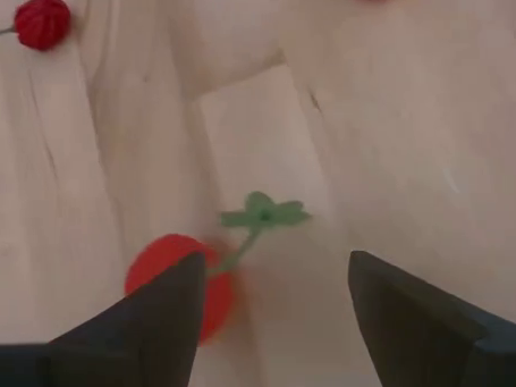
**Question:** how much further forward from fingertips to the red strawberry at (158, 261)
In cm, please.
**Answer:** 1.6 centimetres more.

**Question:** How far should the hand move laterally to line up with the red strawberry at (158, 261), in cm?
**Answer:** Around 4.2 centimetres to the left.

